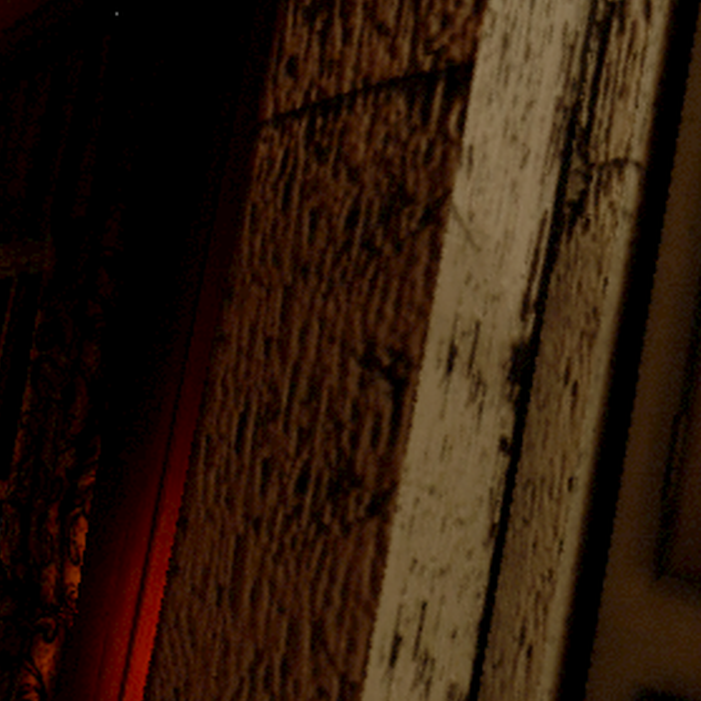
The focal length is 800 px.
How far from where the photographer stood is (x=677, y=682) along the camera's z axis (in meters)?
0.55

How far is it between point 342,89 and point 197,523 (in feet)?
1.19

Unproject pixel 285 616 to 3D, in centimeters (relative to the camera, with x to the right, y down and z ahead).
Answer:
(-5, 19, 55)

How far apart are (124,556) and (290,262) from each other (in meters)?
1.37

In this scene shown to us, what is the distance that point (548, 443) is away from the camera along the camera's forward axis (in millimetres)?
625

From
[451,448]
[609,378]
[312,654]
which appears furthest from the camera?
[609,378]

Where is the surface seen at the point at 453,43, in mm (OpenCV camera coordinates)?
(67, -207, 596)

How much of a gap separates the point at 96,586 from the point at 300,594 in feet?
4.85

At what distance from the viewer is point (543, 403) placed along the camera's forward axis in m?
0.63

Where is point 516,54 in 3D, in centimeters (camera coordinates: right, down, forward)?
(11, -20, 61)

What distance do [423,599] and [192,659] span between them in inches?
7.8

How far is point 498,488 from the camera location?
0.61 m

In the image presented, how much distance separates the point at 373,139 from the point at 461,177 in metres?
0.09

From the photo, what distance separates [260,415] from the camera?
62cm

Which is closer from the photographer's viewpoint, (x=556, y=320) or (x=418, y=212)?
(x=418, y=212)

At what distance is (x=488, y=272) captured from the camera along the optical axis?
23.4 inches

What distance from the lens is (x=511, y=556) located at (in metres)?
0.61

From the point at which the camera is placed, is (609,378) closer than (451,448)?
No

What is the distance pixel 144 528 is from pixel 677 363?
1.43 metres

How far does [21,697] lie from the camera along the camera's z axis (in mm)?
1665

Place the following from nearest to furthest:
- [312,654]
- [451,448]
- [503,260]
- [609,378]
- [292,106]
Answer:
[312,654] → [451,448] → [503,260] → [609,378] → [292,106]

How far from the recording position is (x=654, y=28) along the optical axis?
0.68 meters

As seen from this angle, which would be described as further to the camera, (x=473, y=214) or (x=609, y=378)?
(x=609, y=378)
